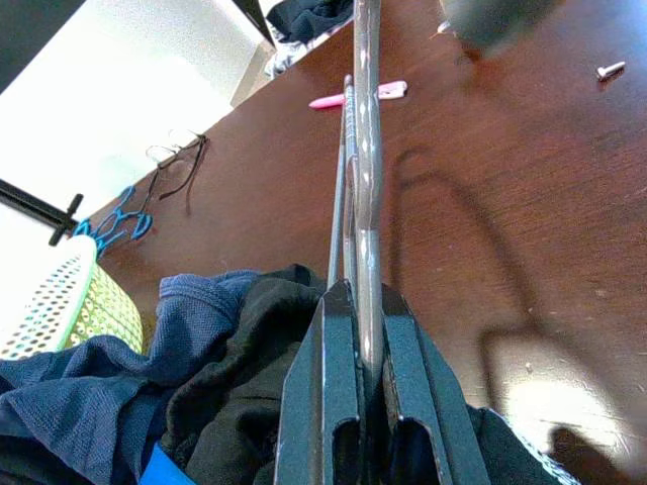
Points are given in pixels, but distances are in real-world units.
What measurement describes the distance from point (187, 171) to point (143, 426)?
0.489 meters

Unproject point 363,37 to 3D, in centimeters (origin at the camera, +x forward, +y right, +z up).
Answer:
(9.5, 0.9, 4.7)

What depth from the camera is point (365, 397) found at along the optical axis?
2.93 inches

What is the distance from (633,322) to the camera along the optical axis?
0.158 metres

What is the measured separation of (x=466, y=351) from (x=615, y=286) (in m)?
0.068

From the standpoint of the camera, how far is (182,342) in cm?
22.3

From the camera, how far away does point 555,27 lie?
0.268m

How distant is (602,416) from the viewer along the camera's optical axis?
150 mm

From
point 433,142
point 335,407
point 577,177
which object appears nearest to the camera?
point 335,407

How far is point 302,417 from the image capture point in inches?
2.65

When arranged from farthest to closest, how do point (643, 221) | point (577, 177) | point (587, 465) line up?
point (577, 177) > point (643, 221) > point (587, 465)

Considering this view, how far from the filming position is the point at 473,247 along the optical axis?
0.221 meters

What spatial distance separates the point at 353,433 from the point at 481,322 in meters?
0.149

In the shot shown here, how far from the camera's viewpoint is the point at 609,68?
0.223 meters

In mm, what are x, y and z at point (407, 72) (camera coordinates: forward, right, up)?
(356, 73, 144)

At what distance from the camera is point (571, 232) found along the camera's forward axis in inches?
7.56

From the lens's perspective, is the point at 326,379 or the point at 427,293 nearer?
the point at 326,379

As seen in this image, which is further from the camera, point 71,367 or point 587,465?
point 71,367

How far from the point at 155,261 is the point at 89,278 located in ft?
0.508

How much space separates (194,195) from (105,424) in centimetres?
40.2

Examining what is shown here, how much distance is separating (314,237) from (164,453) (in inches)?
7.07

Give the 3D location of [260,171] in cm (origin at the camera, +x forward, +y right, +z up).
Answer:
(45.2, -7.0, 7.3)

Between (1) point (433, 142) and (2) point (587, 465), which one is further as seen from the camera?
(1) point (433, 142)
